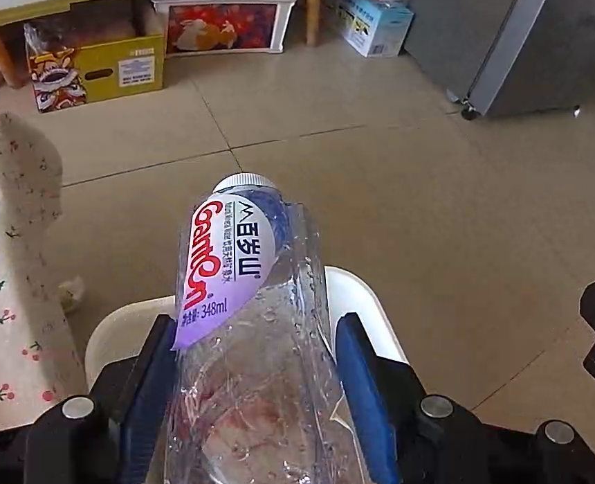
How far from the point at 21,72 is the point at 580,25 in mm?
1389

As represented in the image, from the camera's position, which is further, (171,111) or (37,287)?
(171,111)

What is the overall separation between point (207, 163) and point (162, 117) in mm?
152

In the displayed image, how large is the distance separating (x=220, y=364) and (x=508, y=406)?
65.6 cm

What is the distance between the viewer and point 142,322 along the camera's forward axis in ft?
0.94

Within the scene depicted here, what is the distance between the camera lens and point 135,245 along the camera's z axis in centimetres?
61.7

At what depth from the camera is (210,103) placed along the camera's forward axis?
841 millimetres

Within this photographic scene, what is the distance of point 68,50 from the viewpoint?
0.66 m

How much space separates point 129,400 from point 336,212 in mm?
684

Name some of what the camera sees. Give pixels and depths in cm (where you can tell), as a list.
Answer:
- crumpled clear water bottle (266, 455)
- white trash bin (363, 297): 33.7 cm
- paper scrap (72, 290): 53.1 cm

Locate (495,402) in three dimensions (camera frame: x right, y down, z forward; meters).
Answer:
(0.319, 0.257, 0.597)

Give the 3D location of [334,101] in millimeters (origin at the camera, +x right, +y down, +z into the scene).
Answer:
(89, -321, 942)

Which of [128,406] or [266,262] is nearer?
[128,406]

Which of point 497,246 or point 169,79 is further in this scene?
point 169,79

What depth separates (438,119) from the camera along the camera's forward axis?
1006 millimetres

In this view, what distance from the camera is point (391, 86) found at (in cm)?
104.2

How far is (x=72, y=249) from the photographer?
0.58 metres

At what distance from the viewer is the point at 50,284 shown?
0.875ft
